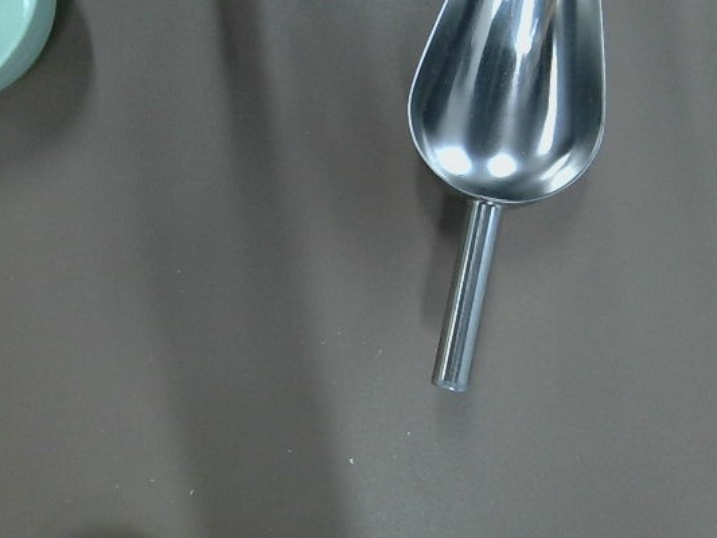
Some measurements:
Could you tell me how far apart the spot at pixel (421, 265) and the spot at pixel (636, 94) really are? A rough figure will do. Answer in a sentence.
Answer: The distance is about 15 centimeters.
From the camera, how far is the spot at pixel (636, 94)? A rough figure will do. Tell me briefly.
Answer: 35 centimeters or so.
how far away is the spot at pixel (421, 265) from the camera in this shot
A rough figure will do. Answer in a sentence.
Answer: It's 36 centimeters away.
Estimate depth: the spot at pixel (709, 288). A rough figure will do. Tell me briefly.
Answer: 35 centimeters from the camera.
